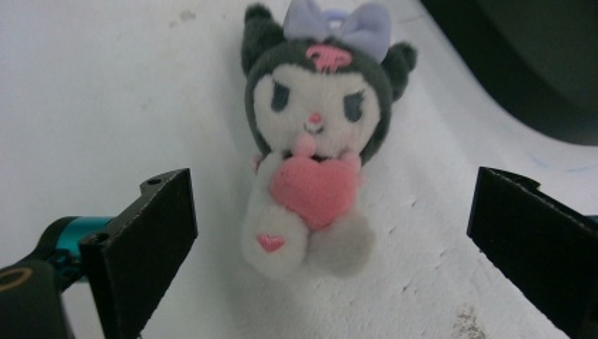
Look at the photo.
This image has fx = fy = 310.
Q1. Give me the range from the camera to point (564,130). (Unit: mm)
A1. It's 173 mm away.

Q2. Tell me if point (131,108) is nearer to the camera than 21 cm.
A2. Yes

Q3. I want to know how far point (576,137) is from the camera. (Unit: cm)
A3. That's 17.5 cm.

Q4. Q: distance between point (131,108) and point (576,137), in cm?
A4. Straight line: 24.7 cm.

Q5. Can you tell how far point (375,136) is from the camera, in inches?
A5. Point (375,136) sits about 4.9 in away.

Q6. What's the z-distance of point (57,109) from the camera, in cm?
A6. It's about 15.4 cm away.

